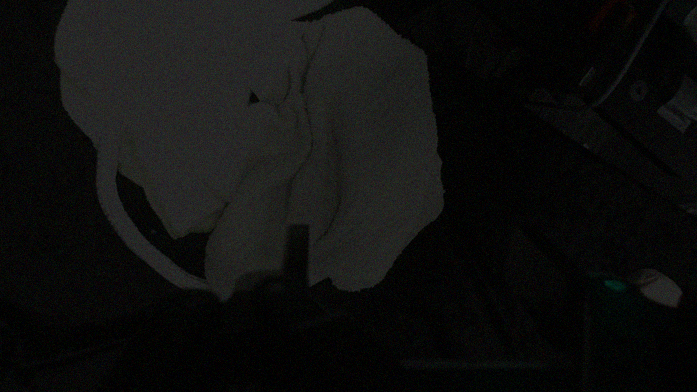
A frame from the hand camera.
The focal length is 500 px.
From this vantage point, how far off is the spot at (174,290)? 41.1 cm
